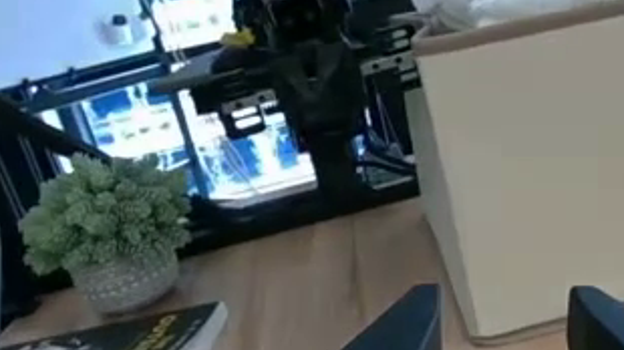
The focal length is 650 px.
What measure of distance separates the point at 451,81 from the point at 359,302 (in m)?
0.23

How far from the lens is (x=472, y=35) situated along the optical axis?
15.04 inches

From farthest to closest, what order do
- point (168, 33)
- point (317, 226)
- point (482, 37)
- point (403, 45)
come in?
point (168, 33)
point (317, 226)
point (403, 45)
point (482, 37)

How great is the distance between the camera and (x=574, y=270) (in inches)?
16.83

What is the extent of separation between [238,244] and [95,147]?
0.614 ft

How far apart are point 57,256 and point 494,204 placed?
1.360 feet

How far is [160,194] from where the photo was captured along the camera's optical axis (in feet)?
2.15

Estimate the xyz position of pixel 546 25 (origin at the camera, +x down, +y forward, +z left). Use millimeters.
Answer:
(-92, 381, -143)

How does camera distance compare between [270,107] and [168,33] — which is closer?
[270,107]

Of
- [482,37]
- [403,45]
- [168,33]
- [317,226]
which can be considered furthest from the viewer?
[168,33]

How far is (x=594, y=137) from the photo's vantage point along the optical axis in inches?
15.89

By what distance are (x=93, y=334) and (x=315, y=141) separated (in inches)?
11.91

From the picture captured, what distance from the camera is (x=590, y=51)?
0.39 m

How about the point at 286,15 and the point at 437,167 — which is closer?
the point at 437,167

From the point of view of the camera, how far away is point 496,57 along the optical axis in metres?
0.39

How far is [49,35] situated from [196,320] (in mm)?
3297

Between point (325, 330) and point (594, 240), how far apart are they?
222mm

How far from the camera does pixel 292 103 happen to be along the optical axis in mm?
554

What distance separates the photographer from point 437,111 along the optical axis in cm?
39.4

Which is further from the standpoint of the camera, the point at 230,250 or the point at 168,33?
the point at 168,33

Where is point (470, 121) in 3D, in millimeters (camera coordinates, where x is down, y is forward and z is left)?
(-33, 396, -98)

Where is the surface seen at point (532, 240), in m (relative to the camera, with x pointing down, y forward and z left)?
(0.044, 0.421, -0.149)

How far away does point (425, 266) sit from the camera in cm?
57.3
